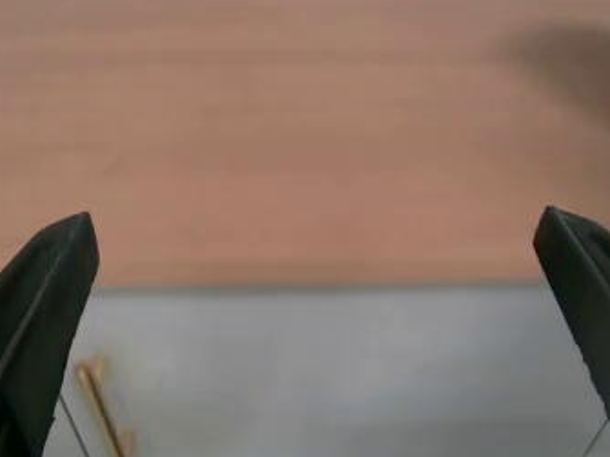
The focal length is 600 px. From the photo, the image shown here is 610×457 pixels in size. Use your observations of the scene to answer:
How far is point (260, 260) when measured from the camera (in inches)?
11.43

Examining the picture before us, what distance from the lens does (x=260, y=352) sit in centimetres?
34.9

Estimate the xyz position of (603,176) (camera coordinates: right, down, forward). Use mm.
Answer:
(177, -30, 359)

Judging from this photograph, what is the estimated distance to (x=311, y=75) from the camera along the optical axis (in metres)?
0.473

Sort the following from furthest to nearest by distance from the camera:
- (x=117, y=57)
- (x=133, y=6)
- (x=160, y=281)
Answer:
1. (x=133, y=6)
2. (x=117, y=57)
3. (x=160, y=281)

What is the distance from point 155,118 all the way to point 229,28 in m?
0.197

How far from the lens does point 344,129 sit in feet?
1.310

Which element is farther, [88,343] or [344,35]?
[344,35]

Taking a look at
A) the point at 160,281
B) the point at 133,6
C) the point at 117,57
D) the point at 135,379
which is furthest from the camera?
the point at 133,6

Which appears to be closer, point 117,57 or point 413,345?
point 413,345

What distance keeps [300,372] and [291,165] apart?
5.01 inches

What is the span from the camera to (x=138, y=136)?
0.387 metres

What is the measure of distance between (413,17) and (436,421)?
1.280 feet

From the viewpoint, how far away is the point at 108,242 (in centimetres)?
29.6

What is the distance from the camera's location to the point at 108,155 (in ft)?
1.201

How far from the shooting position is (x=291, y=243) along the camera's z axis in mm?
299

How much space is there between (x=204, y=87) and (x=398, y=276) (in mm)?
235

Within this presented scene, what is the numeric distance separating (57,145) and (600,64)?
0.431m

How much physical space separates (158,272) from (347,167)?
13.3cm

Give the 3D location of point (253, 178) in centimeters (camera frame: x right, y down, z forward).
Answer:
(-3.0, -2.9, 34.6)

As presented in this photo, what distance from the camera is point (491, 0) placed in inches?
25.19

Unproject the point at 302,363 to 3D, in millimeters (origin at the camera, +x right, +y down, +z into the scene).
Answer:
(-2, 82, 358)

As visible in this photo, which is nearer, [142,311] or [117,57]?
[142,311]
